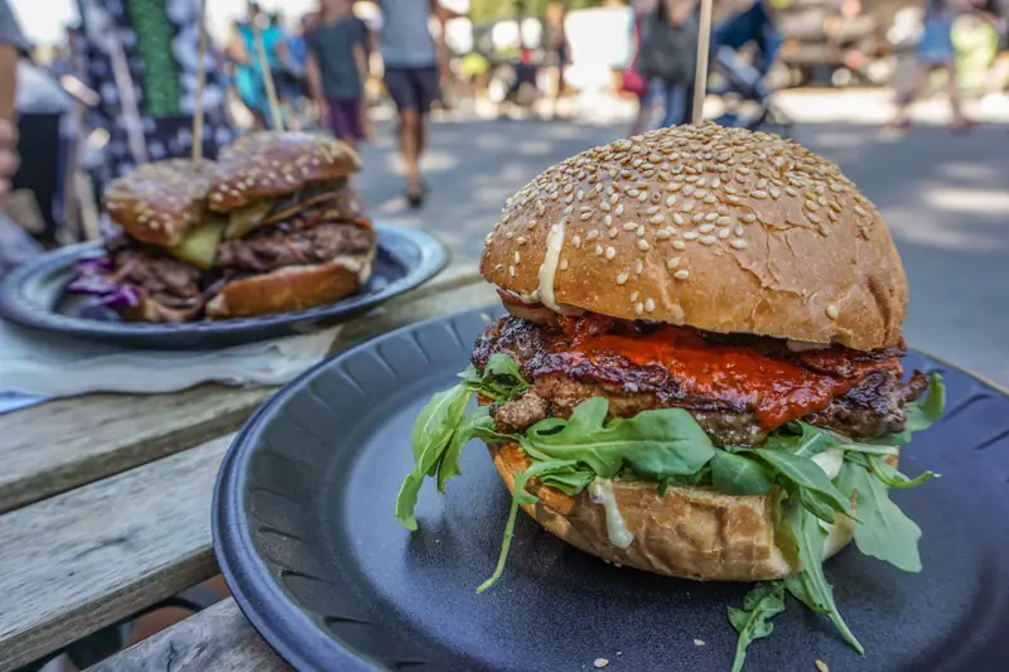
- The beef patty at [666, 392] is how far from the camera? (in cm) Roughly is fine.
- That's 23cm.
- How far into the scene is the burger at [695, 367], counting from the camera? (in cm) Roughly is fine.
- It's 23cm away.
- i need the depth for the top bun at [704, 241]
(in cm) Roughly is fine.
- 23cm from the camera.
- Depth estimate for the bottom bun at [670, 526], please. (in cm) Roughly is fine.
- Looks like 22cm.
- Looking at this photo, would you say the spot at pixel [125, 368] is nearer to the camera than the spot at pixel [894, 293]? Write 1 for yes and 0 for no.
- 0
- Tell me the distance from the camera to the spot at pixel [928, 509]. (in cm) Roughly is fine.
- Roughly 24cm.
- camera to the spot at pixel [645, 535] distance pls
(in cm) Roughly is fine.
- Depth: 22cm.
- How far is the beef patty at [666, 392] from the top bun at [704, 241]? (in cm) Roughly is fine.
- Close to 4cm.
